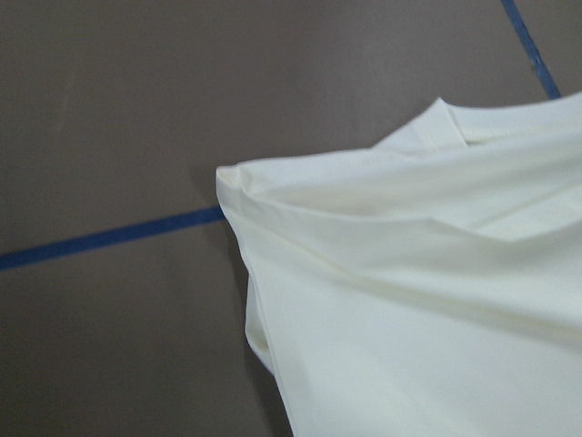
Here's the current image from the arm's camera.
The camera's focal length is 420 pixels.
Looking at this photo, would you say the surface at x=245, y=416 is nearer to the camera than the surface at x=476, y=157? Reply YES or NO.
YES
Can you tell how far the surface at x=287, y=82 is from the camera? Measure in centimetres.
~29.2cm
In this picture, how far from the camera is the surface at x=173, y=228? Measure in centimetres.
~26.0cm
In this picture, how far from the camera is the surface at x=33, y=37? Measure in centimetres.
~29.4cm
Give me the depth of the surface at x=27, y=208. Measure in centimetres.
~26.1cm
In this picture, how far from the camera is the surface at x=339, y=151? Measure in centimetres.
~27.8cm
Distance, the surface at x=476, y=157 to the surface at x=339, y=151? Measure in centimetres.
~8.7cm
